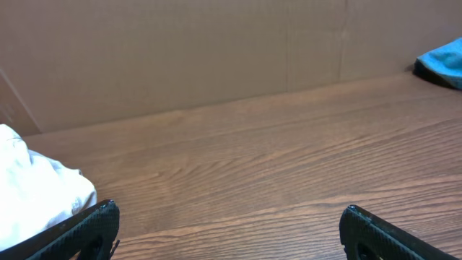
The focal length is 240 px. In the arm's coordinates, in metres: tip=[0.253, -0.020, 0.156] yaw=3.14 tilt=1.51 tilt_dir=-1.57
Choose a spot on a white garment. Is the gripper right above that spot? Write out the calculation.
White garment: at (47, 191)
Where the gripper would land: below the image
Gap right in the image: about -0.215 m
Gap up in the image: about 0.124 m
Image right, in the arm's axes = (cos(yaw), sin(yaw)) = (cos(3.14), sin(3.14)) = (-1.000, 0.002)
Image up, in the arm's axes = (-sin(yaw), cos(yaw)) = (-0.002, -1.000)
Move = gap right * image right + gap up * image up = -0.215 * (-1.000, 0.002) + 0.124 * (-0.002, -1.000) = (0.215, -0.124) m
Goal = tip + move = (0.253, -0.020) + (0.215, -0.124) = (0.468, -0.144) m
Length of the move = sqrt(0.215^2 + (-0.124)^2) = 0.248 m
Lined up (within 0.02 m)? 0.248 >= 0.02, so no
